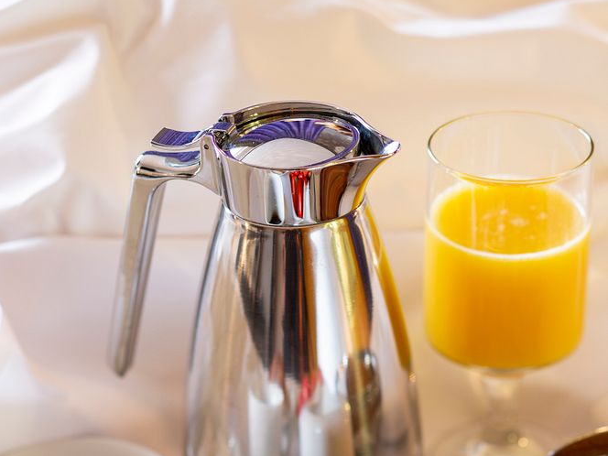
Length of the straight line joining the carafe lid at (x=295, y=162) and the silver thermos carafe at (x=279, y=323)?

~7.4 centimetres

